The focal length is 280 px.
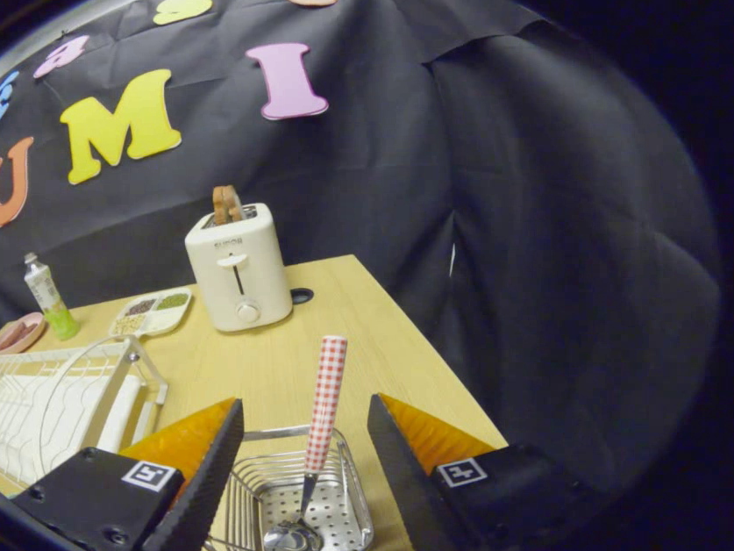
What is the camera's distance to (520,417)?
549mm

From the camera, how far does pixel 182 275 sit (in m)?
0.604

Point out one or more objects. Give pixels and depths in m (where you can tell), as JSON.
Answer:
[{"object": "small pink dish", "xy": [20, 333]}, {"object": "white toaster", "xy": [238, 267], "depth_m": 0.322}, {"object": "white plate", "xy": [61, 408]}, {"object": "wire basket", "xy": [342, 518]}, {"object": "wooden table", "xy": [280, 364], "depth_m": 0.306}, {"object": "spoon", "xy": [311, 461]}]

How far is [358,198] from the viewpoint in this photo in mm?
703

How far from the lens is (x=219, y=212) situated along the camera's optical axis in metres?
0.365

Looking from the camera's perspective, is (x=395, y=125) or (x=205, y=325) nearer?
(x=205, y=325)

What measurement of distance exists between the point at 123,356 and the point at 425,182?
784 millimetres

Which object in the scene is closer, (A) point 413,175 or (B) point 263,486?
(B) point 263,486

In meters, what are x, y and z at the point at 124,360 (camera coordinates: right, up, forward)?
(-0.233, -0.094, 0.188)

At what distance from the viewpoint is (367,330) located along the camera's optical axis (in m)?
0.357

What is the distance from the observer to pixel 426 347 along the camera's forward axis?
0.311 metres

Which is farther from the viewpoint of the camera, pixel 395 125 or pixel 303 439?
pixel 395 125

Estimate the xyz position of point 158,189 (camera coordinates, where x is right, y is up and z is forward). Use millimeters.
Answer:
(-484, 256, 513)

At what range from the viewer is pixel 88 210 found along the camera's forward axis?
1.445 feet

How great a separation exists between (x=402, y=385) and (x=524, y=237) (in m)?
0.477

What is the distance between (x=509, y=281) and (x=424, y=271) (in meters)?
0.279

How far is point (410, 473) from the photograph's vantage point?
7.3 cm

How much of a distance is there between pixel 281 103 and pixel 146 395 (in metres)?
0.728
